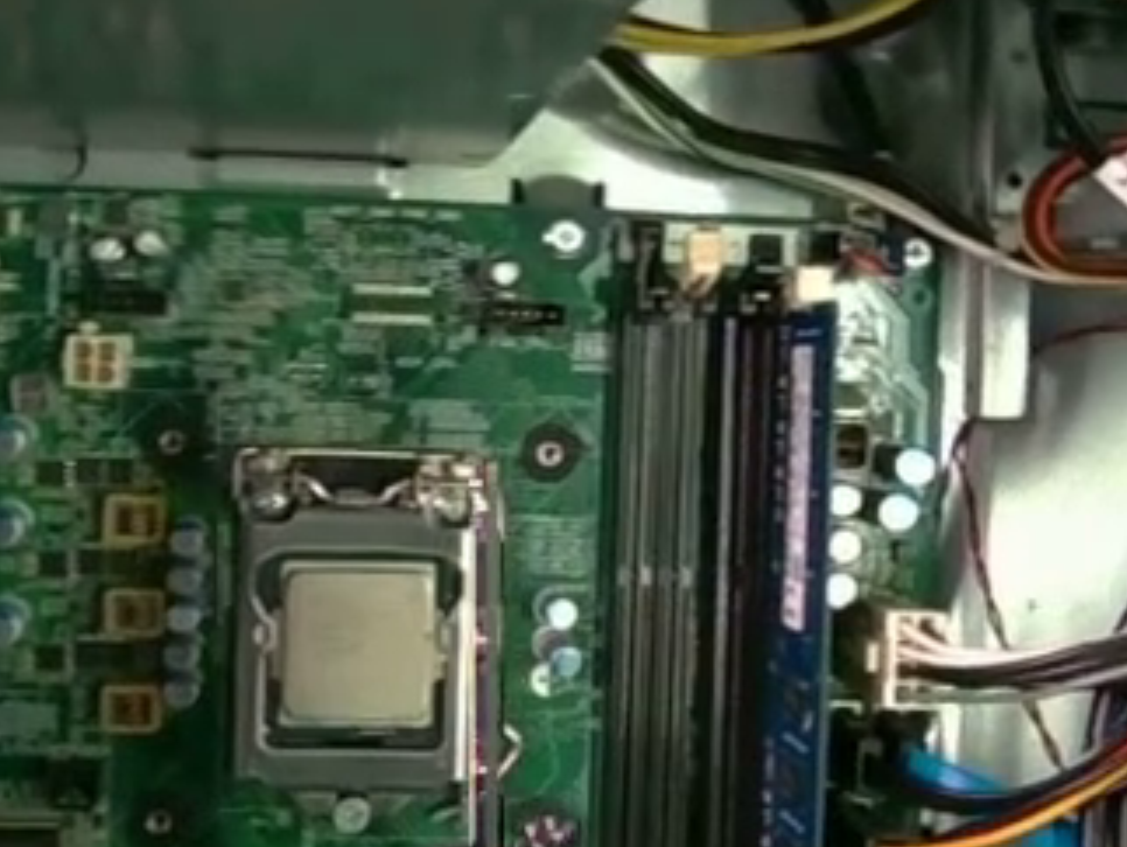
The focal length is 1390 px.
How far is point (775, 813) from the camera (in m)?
0.266
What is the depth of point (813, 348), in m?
0.259
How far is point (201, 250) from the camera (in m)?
0.275
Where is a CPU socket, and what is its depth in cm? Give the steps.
Location: (369, 547)
Opposite edges: (364, 453), (364, 789)
Size in pixels = 789 - 453 = 336 px
Real size ≈ 6.6 cm
Depth = focal length * real size / size in pixels = 1390 * 6.6 / 336 = 27.3 cm
